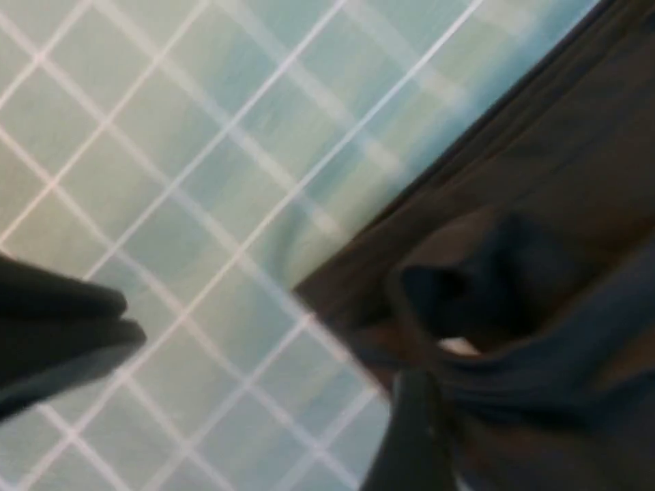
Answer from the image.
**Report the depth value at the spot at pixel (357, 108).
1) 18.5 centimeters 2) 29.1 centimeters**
2)

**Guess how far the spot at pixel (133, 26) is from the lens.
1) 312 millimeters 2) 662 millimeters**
1)

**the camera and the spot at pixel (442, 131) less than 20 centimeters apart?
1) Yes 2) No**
2)

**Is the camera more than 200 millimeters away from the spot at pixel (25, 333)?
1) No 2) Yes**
1)

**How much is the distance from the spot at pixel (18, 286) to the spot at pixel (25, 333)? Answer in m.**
0.011 meters

